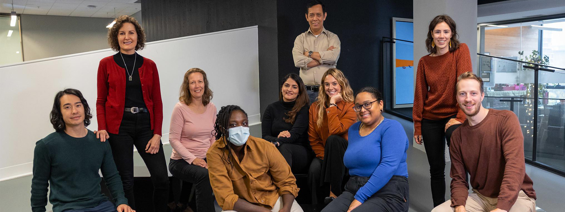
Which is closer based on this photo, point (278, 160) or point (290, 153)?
point (278, 160)

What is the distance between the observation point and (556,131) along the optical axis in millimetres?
4238

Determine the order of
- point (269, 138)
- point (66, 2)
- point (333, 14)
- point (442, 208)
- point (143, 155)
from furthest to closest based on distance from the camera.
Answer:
point (66, 2), point (333, 14), point (269, 138), point (143, 155), point (442, 208)

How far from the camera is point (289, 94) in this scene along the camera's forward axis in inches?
131

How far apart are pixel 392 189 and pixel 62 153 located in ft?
6.19

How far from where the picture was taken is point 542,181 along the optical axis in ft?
12.9

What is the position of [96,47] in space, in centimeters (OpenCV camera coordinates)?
(-604, -190, 1262)

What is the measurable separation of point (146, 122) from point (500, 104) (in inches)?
175

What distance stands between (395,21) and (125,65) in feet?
15.2

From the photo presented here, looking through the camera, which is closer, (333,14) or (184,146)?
(184,146)

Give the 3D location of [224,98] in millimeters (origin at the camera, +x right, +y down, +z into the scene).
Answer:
(-769, -105, 5109)

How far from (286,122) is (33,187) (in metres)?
1.86

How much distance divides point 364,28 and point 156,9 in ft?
16.4

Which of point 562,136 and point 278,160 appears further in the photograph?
point 562,136

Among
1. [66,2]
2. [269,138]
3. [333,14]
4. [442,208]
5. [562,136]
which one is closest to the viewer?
[442,208]

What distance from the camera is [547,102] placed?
426cm

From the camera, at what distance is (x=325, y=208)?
90.0 inches

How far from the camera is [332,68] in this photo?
356cm

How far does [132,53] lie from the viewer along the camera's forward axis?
9.02 feet

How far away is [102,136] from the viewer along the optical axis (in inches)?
94.9

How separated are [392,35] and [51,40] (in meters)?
10.4

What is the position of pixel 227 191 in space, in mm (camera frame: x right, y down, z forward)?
(-312, 490, 2221)

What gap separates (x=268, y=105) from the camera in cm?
348
